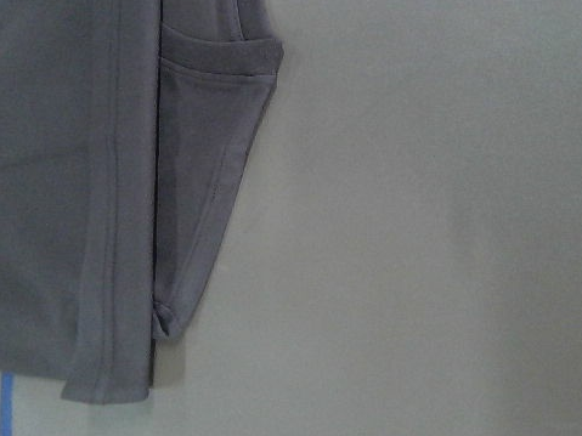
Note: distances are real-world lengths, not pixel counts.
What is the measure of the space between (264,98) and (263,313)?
108 mm

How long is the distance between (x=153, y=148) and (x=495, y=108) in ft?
0.580

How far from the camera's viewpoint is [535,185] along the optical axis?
0.781 feet

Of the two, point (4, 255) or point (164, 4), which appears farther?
point (4, 255)

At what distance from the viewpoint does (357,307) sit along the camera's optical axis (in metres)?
0.263

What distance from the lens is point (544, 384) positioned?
0.760 ft

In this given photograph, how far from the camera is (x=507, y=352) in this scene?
9.37 inches

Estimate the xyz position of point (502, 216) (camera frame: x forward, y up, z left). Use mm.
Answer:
(242, 1, -92)

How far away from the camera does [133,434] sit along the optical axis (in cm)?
30.3

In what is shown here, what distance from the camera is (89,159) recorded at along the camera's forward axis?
32.2cm

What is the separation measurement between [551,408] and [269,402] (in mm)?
126

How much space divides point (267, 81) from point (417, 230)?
105mm

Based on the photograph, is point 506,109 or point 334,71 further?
point 334,71

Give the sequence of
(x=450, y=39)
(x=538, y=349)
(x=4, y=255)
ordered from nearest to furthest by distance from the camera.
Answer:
(x=538, y=349)
(x=450, y=39)
(x=4, y=255)

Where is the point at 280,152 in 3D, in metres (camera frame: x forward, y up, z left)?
(0.283, 0.033, 0.006)

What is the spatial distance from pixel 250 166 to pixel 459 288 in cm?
11.8

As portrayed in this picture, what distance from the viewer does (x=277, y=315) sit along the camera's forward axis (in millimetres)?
278

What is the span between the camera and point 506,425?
0.236 metres

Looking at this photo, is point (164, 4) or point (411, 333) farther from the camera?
point (164, 4)

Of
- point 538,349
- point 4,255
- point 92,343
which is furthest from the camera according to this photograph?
point 4,255

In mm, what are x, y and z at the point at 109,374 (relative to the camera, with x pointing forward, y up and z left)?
(300, -82, 94)

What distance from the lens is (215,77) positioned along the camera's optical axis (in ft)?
0.966

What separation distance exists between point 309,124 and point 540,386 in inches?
6.16
